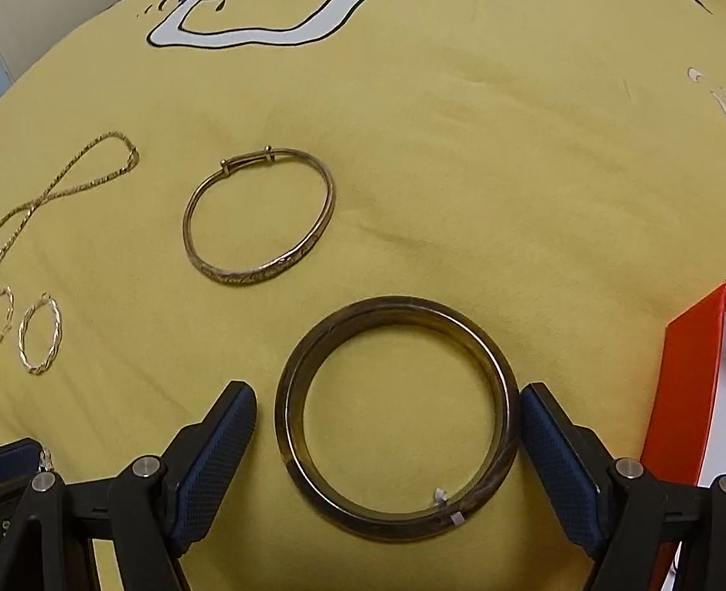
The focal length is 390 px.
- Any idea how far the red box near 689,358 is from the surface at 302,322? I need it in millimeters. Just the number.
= 130
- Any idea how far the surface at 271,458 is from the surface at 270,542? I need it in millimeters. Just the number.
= 28
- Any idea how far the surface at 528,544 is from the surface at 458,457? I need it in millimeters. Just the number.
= 37
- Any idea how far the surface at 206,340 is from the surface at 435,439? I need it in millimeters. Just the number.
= 87
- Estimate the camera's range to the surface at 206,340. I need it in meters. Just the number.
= 0.136
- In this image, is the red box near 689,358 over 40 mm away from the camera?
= yes
